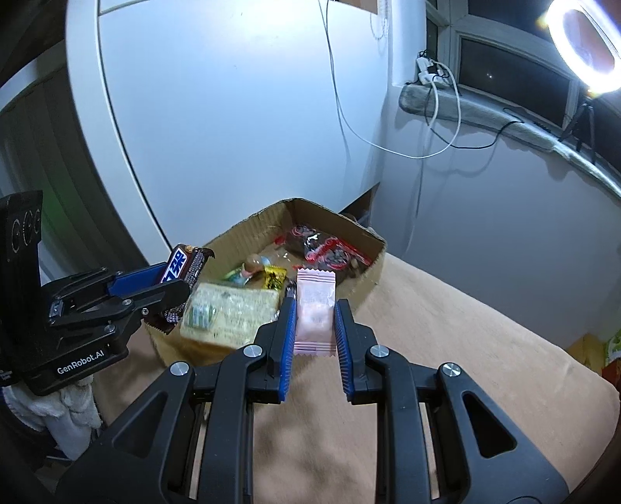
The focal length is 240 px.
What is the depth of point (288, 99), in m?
0.34
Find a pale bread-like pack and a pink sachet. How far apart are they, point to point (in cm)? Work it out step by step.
Pale bread-like pack: at (229, 312), depth ≈ 23.1 cm
Pink sachet: at (315, 310), depth ≈ 12.2 cm
Difference across the image ≈ 9.4 cm
Depth difference = 23.1 − 12.2 = 10.9 cm
Straight-line distance = √(difference across the image² + depth difference²) = √(9.4² + 10.9²) = 14.4 cm
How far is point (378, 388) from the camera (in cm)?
6.5
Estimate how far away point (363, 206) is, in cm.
80.5
